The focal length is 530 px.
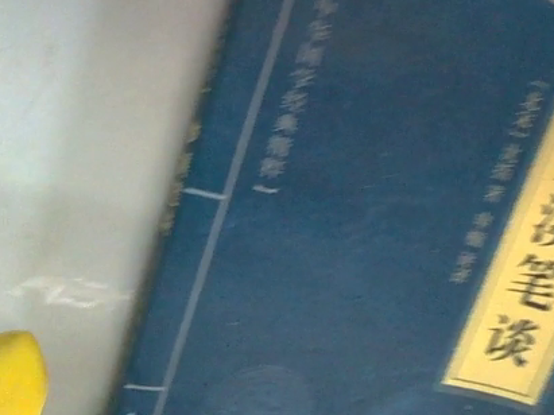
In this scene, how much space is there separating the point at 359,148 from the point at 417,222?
2.7cm

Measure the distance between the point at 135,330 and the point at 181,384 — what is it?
1.8 centimetres

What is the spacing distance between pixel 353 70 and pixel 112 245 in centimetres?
6.8

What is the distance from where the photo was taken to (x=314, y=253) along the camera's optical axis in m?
0.131

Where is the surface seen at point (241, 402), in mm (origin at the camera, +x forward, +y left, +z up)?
(141, 9, -50)

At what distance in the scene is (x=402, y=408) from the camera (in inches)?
6.10

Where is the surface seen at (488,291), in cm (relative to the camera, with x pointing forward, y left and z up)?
(14.7, -5.9, -2.3)

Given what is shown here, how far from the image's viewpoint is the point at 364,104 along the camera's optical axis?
0.398ft

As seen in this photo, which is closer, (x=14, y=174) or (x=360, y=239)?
(x=14, y=174)

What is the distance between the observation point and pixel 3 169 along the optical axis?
0.360 ft

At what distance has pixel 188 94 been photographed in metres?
0.116

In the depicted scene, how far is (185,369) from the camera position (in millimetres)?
133

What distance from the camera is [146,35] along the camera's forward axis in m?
0.109

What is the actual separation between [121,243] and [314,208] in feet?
0.148

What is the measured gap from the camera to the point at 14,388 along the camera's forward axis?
9.1 centimetres

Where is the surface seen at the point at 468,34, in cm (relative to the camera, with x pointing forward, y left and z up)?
(12.1, -4.6, 4.1)

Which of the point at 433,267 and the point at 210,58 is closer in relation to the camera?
the point at 210,58

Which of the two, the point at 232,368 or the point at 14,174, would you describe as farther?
the point at 232,368

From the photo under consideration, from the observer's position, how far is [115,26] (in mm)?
106

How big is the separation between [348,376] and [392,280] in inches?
1.16

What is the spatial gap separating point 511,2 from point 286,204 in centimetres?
7.3
